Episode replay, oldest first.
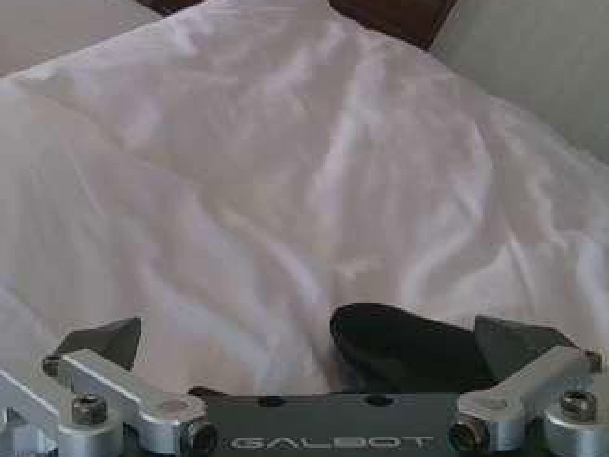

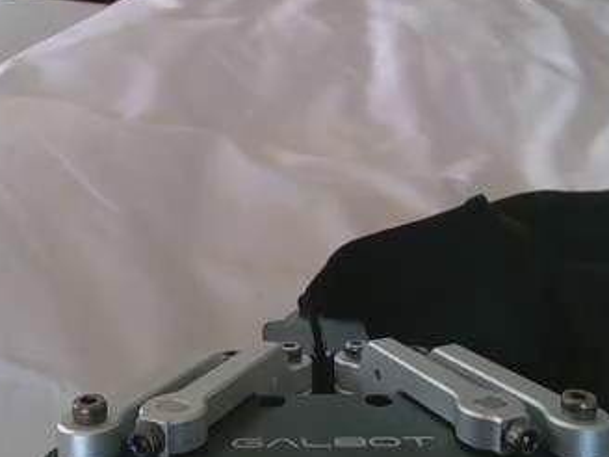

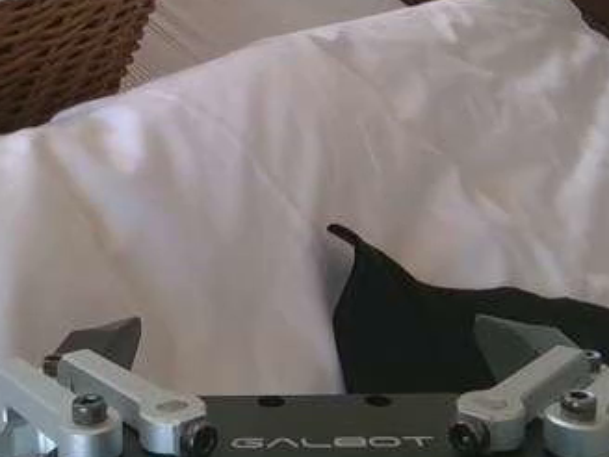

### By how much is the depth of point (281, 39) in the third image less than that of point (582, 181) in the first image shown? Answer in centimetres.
77.6

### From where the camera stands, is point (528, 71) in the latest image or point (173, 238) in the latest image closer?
point (173, 238) in the latest image

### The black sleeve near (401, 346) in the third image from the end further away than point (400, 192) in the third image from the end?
No.

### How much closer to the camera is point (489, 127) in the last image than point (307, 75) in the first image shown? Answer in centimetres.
30.3

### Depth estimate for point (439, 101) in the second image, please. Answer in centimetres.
52.7

